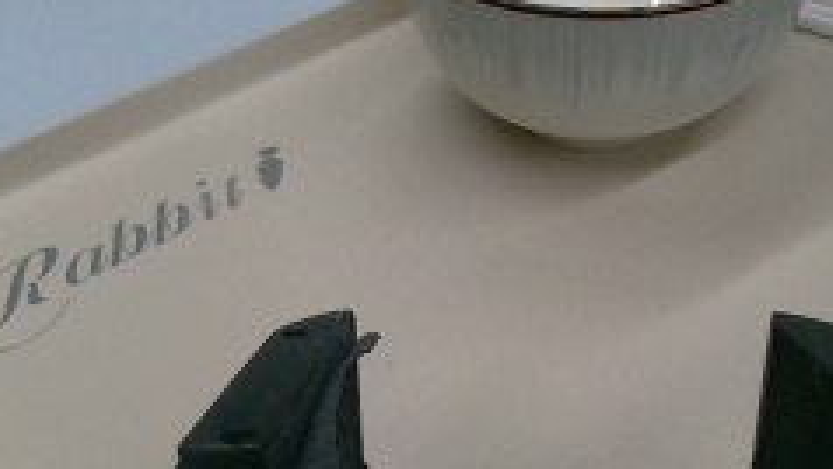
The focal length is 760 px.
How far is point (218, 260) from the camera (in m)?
0.273
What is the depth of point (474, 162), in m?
0.297
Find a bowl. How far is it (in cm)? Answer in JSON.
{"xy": [579, 36], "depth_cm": 23.7}
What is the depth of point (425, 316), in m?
0.258
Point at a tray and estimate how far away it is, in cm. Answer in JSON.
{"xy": [579, 365], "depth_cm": 24.4}
